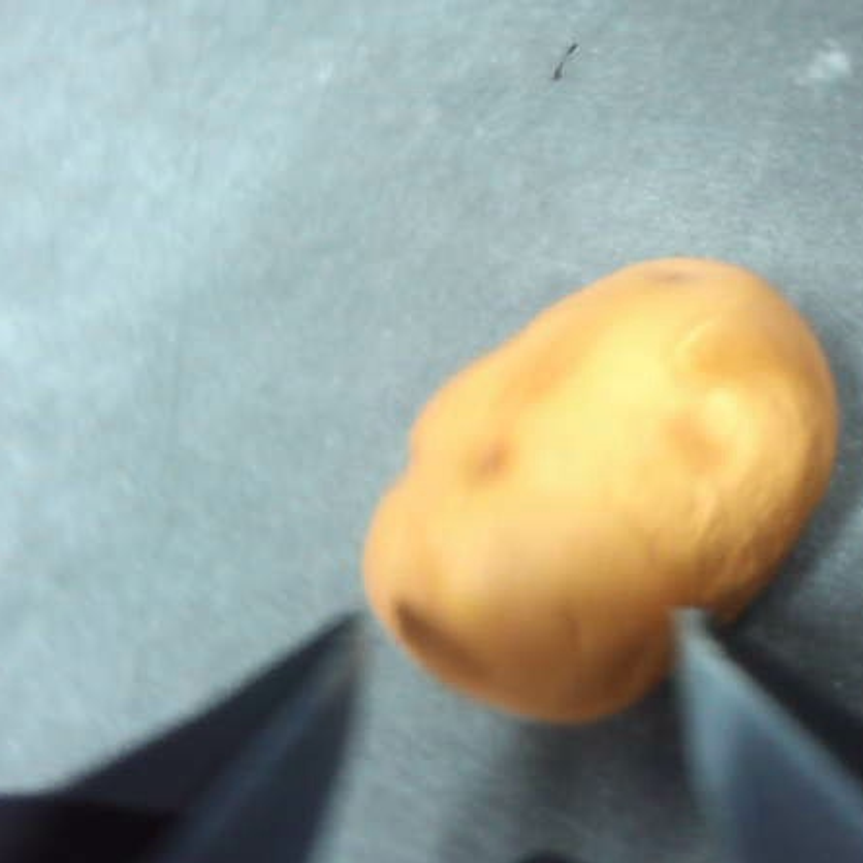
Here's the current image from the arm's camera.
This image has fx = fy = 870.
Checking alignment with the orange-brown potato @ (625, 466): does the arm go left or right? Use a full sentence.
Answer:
In this image, the orange-brown potato @ (625, 466) sits on the gripper's right.
